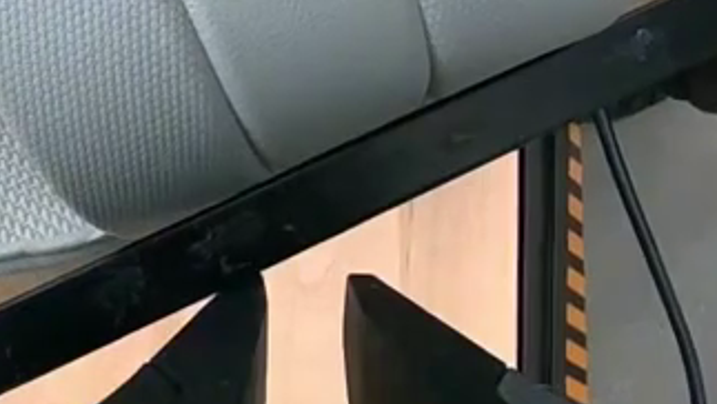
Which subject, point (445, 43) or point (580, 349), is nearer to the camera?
point (445, 43)

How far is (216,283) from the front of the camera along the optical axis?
0.092m

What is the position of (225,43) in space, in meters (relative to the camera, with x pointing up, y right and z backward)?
(0.016, -0.014, -0.071)

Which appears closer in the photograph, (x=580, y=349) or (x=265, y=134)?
(x=265, y=134)

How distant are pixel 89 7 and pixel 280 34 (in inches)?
0.76

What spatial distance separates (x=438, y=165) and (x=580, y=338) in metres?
0.256

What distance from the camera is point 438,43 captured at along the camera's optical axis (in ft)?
0.266

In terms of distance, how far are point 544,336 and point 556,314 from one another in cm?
1.1

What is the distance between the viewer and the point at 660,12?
0.095 metres

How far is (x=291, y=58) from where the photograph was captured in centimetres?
7.5

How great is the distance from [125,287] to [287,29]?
0.128 feet

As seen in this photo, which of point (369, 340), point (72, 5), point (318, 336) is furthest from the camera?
point (318, 336)

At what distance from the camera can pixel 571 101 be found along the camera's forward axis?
95 millimetres

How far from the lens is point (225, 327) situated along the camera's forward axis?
83 mm

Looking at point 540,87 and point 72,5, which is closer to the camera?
point 72,5

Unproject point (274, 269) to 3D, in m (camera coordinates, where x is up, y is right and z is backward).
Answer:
(-0.027, -0.034, -0.282)

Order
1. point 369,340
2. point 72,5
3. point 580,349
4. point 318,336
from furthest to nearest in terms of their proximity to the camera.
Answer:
point 580,349 > point 318,336 > point 369,340 > point 72,5

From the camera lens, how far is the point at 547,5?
8.3 centimetres

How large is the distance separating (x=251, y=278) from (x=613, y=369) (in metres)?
1.318

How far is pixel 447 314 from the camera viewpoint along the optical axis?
1.002ft

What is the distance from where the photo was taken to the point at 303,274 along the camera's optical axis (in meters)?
0.285

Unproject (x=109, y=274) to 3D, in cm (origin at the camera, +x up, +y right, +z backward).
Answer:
(-0.9, -3.1, -8.6)

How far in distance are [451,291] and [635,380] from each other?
1.133m
